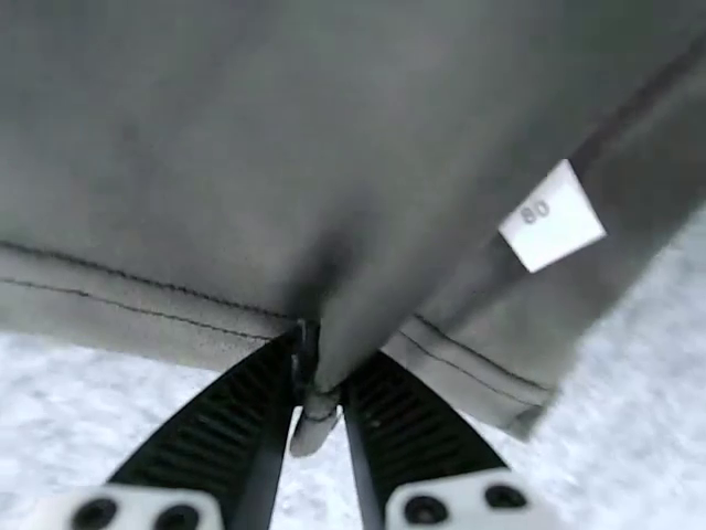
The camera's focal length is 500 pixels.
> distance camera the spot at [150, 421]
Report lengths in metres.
0.141 m
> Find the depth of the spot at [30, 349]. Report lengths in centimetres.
12.7 cm
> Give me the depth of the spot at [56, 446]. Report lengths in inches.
5.6 in
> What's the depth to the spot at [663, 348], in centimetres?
15.7 cm
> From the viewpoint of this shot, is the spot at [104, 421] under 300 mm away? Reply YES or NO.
YES
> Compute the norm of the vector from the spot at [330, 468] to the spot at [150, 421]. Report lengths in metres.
0.058 m
